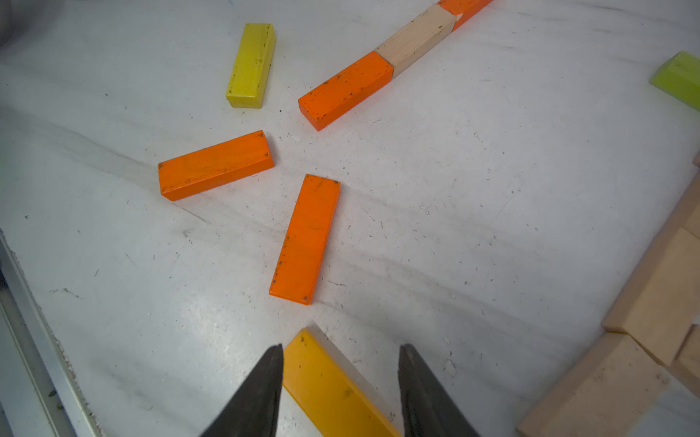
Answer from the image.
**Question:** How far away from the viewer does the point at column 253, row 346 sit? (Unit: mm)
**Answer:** 167 mm

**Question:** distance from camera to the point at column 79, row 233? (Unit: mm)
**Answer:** 195 mm

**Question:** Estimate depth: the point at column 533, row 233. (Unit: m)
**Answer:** 0.187 m

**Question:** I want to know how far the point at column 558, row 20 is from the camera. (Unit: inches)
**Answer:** 10.1 in

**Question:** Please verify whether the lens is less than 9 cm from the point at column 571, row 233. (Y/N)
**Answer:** N

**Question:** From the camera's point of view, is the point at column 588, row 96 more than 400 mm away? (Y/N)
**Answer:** N

